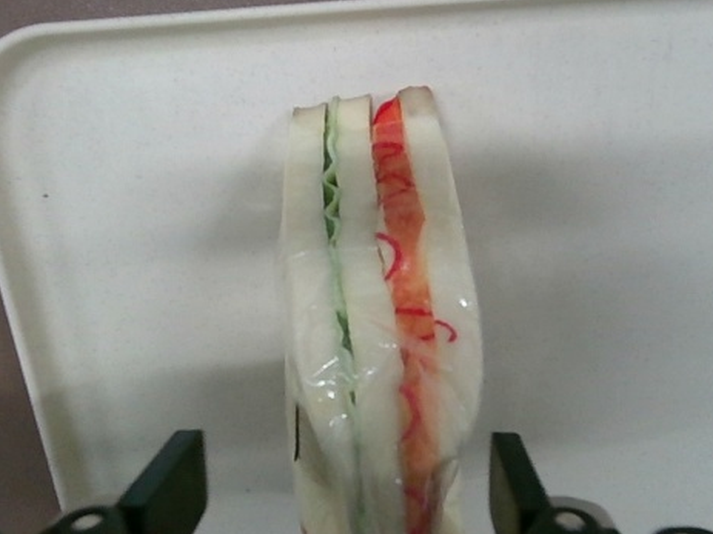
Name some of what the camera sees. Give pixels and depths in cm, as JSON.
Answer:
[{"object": "sandwich", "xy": [384, 343], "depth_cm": 15.0}, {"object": "tray", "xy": [669, 159], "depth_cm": 20.8}]

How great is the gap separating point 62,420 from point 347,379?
0.137 meters

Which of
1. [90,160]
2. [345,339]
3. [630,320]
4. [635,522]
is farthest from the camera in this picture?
[635,522]

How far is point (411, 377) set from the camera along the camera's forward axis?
14.4cm

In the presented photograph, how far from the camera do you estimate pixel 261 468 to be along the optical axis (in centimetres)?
23.9

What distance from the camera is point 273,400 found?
0.231 metres

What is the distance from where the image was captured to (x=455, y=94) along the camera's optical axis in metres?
0.201

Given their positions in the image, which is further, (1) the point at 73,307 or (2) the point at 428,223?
(1) the point at 73,307

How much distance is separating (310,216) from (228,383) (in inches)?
3.42

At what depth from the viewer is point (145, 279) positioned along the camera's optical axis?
0.217 m

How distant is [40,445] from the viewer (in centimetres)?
23.7

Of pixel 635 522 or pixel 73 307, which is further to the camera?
pixel 635 522

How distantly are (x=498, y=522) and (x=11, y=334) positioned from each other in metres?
0.184

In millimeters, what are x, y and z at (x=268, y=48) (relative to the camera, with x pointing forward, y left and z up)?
(196, 28, 71)

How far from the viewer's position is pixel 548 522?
10.8 centimetres

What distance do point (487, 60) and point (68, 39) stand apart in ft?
0.439

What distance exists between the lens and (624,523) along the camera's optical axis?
251 millimetres

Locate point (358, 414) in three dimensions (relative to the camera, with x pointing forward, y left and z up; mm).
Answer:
(142, -1, -35)
